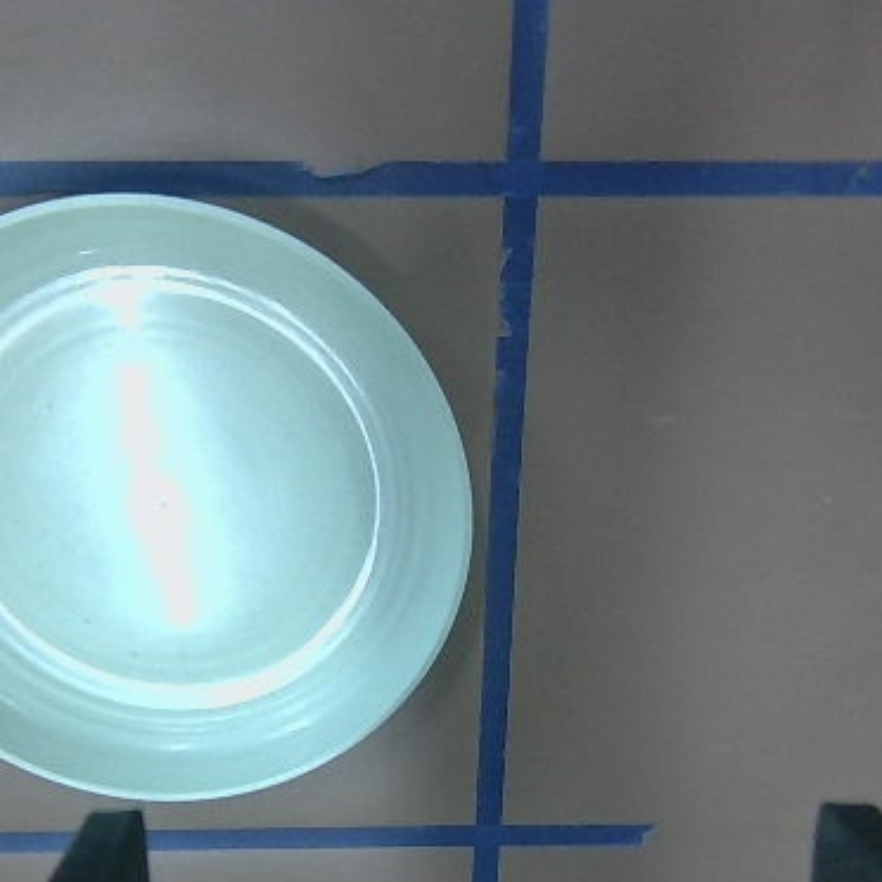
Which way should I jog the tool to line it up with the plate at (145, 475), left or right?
Left.
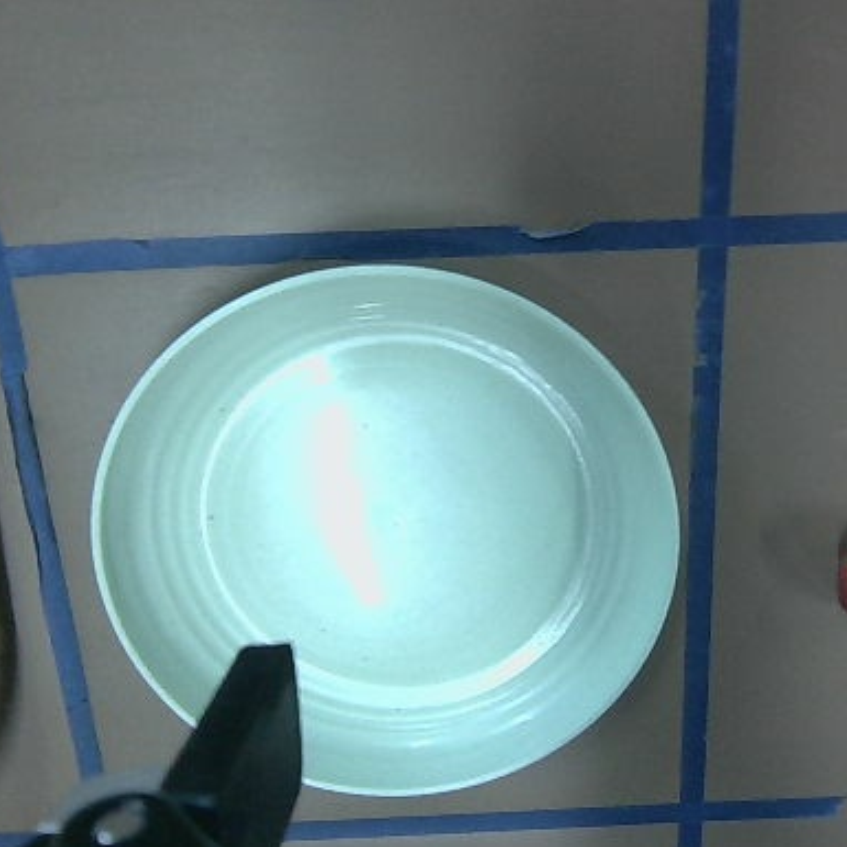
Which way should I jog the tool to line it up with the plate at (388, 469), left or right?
Left.
